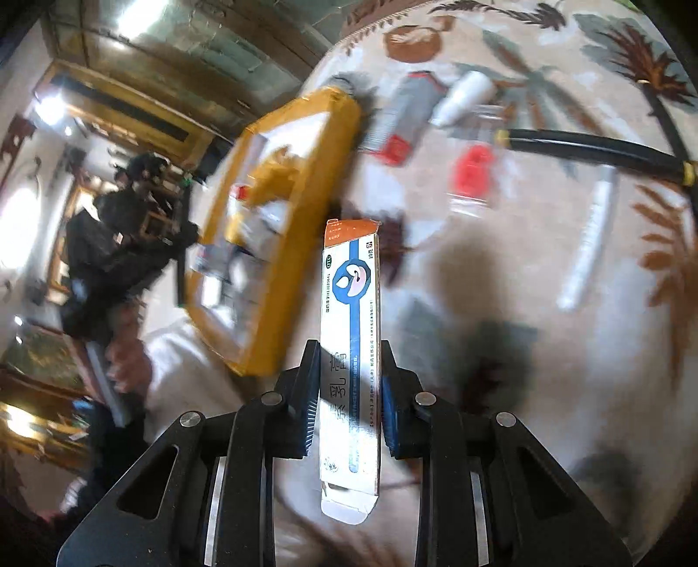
- In this picture, how far from the camera is the spot at (490, 285) (cm)? Return JSON.
- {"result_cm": 13.9}
- Which is farther from the spot the photo was taken from, the spot at (468, 441) or the yellow-rimmed box at (306, 218)? Return JSON.
- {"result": "yellow-rimmed box at (306, 218)"}
- please estimate depth for the white bottle at (467, 98)
[cm] Return JSON.
- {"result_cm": 15.1}
